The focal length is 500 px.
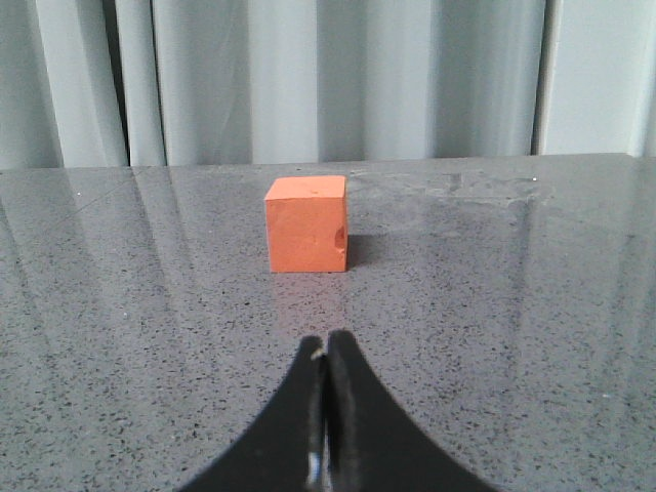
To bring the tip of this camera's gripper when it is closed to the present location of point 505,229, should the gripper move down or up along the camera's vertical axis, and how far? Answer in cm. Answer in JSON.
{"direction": "up", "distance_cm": 3.7}

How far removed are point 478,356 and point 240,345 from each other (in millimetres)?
138

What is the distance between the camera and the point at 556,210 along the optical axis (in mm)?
500

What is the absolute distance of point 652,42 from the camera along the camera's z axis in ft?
2.057

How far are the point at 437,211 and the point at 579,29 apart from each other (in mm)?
333

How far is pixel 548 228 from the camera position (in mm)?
460

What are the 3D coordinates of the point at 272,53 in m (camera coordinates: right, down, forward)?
(-0.072, -0.246, 0.691)

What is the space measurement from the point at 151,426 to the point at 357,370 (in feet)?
0.617

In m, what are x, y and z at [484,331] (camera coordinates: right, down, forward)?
(0.097, 0.059, 0.308)

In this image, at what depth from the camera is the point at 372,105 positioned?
706 mm

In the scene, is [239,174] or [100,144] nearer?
[239,174]

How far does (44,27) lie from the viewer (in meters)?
0.696

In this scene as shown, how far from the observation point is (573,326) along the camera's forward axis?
1.012ft

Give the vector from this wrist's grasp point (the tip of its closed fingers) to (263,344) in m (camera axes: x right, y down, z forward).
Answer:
(-0.040, 0.035, 0.188)

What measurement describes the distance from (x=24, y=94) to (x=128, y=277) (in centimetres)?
51.0

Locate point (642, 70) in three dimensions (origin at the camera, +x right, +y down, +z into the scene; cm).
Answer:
(40.5, -20.9, 64.9)

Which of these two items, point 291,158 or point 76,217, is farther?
point 291,158

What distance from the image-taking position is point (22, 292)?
38.4 cm

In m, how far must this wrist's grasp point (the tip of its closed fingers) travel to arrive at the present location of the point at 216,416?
0.154

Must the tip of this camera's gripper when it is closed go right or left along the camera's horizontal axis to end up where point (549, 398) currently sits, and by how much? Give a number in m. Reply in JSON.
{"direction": "right", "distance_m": 0.108}

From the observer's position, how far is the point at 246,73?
70.7 cm

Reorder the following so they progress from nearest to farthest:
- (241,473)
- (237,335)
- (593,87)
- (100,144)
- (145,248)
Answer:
(241,473)
(237,335)
(145,248)
(593,87)
(100,144)

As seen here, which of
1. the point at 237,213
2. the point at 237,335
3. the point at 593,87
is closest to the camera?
the point at 237,335

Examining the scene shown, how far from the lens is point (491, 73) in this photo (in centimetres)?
67.8

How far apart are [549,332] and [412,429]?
0.261 meters

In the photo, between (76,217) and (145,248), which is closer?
(145,248)

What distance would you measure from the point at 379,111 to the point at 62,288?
18.73 inches
